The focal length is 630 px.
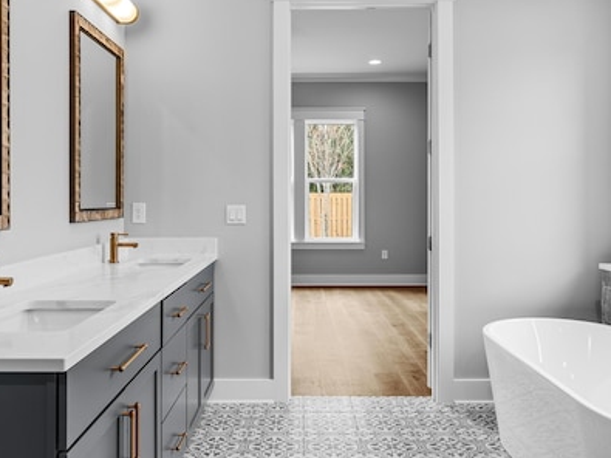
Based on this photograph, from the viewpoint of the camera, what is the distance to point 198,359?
301cm

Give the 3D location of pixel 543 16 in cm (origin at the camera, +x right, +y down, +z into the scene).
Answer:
(132, -118, 343)

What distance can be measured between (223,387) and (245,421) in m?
0.34

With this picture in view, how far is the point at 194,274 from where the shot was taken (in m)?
2.72

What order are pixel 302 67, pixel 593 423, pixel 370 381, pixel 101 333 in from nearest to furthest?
pixel 101 333
pixel 593 423
pixel 370 381
pixel 302 67

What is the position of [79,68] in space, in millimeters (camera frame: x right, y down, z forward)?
(-979, -695, 2689)

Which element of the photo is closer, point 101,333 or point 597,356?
point 101,333

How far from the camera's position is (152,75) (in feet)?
11.3

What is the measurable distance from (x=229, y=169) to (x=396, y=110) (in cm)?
491

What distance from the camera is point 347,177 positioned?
8.14 metres

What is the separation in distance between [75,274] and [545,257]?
8.04 feet

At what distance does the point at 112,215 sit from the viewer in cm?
315

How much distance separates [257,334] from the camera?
11.6 feet

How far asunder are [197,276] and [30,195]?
0.89 meters

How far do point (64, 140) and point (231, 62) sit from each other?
1.19m

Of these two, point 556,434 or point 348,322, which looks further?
point 348,322

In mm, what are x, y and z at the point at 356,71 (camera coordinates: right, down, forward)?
(629, -1937, 7665)

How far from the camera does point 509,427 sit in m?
2.74

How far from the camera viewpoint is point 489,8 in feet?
11.2

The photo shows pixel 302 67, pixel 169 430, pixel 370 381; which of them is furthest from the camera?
pixel 302 67

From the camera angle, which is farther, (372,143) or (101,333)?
(372,143)

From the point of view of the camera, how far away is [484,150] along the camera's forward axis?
3452 millimetres

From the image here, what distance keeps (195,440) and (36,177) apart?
4.78 ft
